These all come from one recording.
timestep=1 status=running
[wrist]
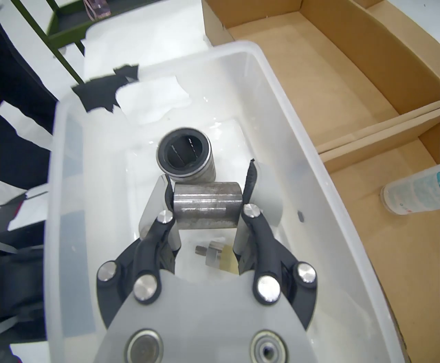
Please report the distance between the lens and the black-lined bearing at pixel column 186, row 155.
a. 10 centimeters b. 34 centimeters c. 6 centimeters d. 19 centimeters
d. 19 centimeters
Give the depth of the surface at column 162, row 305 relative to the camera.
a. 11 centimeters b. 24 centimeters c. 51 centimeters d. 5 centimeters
d. 5 centimeters
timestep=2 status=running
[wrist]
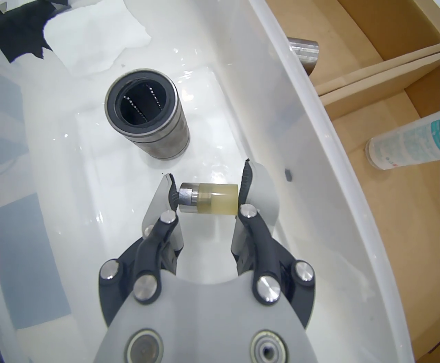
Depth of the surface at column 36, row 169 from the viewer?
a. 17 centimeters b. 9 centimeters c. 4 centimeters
a. 17 centimeters
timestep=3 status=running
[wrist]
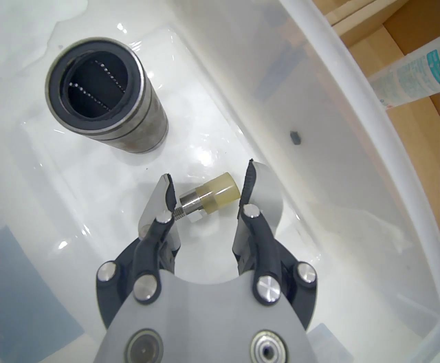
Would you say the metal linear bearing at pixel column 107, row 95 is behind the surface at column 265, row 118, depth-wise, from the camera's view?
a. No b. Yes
a. No
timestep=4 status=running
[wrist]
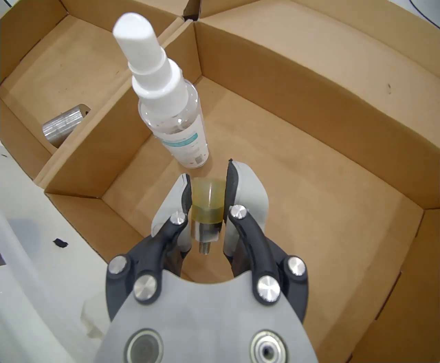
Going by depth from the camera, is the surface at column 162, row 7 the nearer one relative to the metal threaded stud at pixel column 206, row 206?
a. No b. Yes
a. No
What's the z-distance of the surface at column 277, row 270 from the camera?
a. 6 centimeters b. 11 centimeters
a. 6 centimeters
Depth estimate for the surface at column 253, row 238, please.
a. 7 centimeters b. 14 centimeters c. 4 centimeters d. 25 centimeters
a. 7 centimeters
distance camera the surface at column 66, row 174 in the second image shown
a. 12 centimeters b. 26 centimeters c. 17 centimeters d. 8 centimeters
c. 17 centimeters
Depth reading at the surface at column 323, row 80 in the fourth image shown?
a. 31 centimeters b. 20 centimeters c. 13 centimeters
c. 13 centimeters
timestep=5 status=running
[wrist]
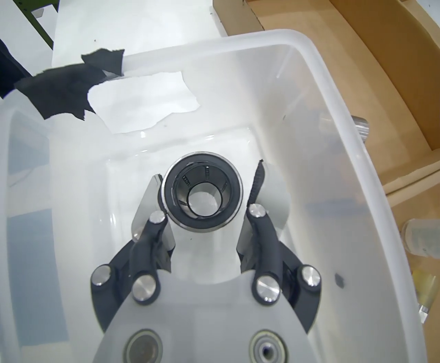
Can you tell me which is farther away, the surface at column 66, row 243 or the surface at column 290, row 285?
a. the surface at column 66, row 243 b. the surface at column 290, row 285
a. the surface at column 66, row 243
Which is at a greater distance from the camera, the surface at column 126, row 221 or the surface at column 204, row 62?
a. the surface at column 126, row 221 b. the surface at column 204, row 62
a. the surface at column 126, row 221
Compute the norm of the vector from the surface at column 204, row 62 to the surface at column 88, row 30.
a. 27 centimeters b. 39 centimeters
a. 27 centimeters
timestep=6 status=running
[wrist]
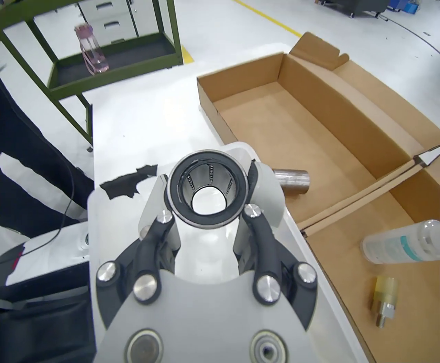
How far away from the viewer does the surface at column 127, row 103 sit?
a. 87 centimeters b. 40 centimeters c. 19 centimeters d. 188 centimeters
b. 40 centimeters
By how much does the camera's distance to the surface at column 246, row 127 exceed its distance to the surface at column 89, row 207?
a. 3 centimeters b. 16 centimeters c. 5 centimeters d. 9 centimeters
b. 16 centimeters
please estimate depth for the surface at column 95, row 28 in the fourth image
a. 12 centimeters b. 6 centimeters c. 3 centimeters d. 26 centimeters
d. 26 centimeters
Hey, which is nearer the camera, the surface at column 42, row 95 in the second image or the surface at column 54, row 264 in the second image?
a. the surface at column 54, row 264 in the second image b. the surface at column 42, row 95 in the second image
a. the surface at column 54, row 264 in the second image
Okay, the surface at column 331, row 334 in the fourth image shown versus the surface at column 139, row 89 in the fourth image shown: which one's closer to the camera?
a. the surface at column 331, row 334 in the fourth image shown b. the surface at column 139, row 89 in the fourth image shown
b. the surface at column 139, row 89 in the fourth image shown
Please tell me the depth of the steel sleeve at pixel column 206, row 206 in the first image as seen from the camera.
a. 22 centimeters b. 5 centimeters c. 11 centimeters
c. 11 centimeters
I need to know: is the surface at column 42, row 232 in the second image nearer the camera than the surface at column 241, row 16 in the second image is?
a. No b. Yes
a. No
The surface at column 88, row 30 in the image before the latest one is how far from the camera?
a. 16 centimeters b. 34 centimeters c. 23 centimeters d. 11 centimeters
c. 23 centimeters
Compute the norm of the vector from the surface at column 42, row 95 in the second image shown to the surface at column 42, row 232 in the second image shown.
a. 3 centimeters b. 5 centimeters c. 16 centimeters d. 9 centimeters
c. 16 centimeters
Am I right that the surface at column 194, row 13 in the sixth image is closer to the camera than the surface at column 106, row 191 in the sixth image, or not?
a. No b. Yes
a. No
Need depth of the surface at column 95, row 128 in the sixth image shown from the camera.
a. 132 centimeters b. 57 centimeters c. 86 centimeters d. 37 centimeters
d. 37 centimeters
